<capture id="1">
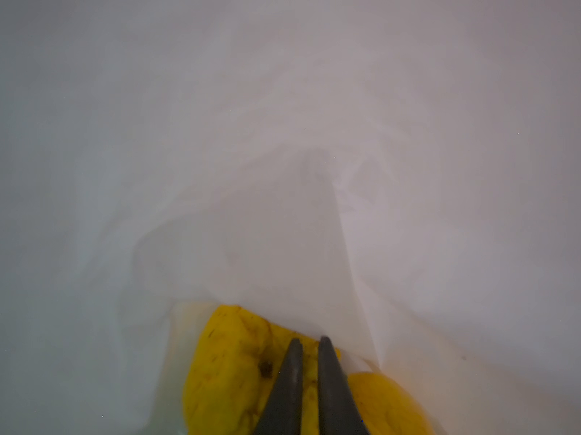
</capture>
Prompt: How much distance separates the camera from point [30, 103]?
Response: 7.6 in

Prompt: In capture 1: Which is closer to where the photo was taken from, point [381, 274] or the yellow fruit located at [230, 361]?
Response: the yellow fruit located at [230, 361]

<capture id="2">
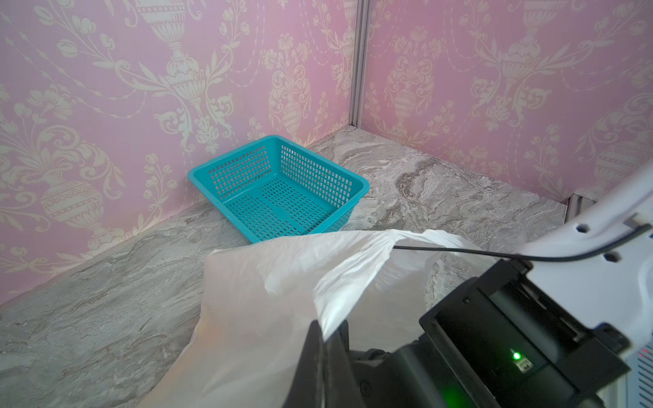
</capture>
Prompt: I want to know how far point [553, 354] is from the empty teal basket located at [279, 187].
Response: 23.4 in

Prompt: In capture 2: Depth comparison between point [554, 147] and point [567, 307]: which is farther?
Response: point [554, 147]

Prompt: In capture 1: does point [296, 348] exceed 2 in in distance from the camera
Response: yes

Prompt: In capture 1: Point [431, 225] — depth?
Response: 6.5 in

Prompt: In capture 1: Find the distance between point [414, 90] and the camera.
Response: 7.5 in

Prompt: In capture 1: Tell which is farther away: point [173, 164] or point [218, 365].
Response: point [173, 164]

